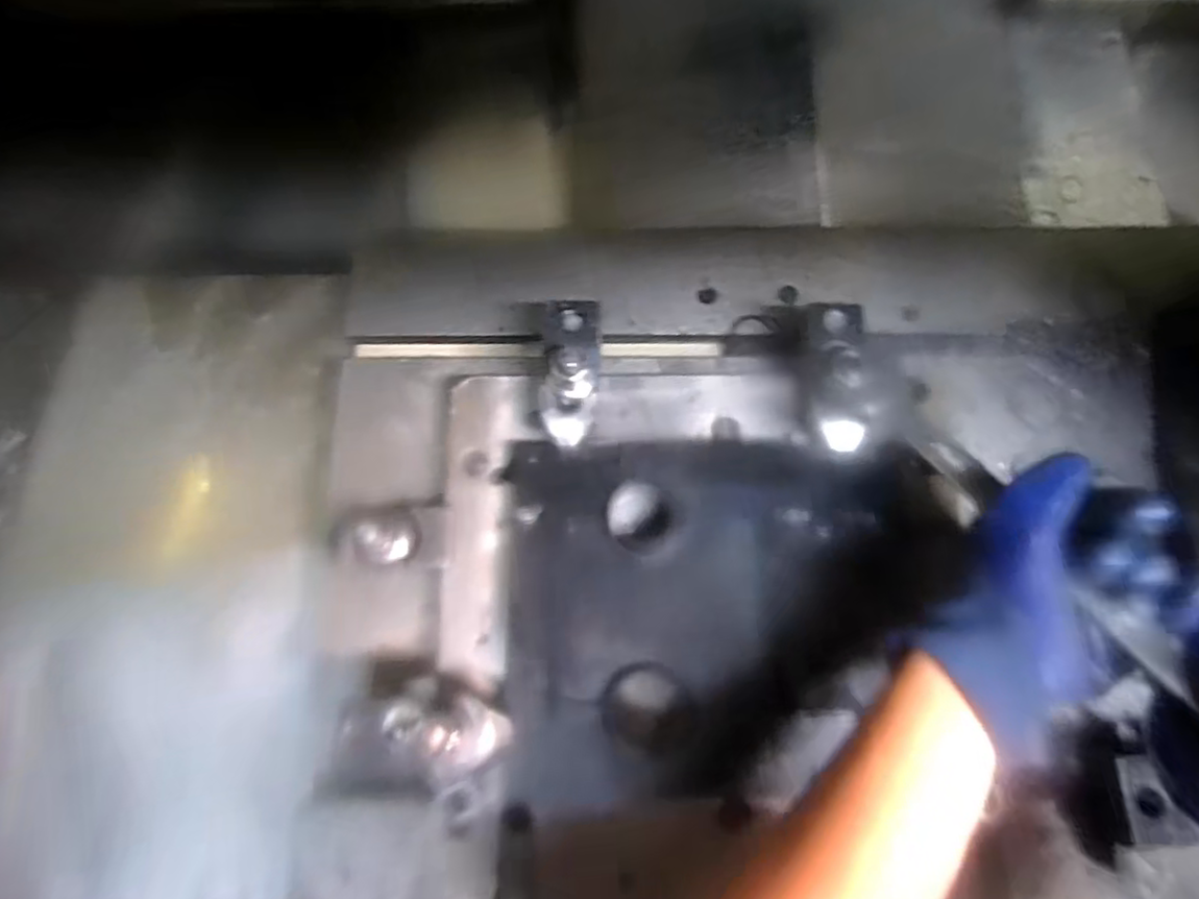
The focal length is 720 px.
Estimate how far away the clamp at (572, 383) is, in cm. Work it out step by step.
Edge pixels: (573, 300), (564, 448)
Real size ~ 9.4 cm
Size in pixels = sqrt((573 - 564)**2 + (448 - 300)**2) = 148 px
Depth = focal length * real size / size in pixels = 720 * 9.4 / 148 = 45.7 cm
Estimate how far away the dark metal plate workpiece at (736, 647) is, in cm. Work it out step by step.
Edge pixels: (517, 572), (964, 572)
Real size ~ 27.7 cm
Size in pixels = 964 - 517 = 447 px
Depth = focal length * real size / size in pixels = 720 * 27.7 / 447 = 44.6 cm
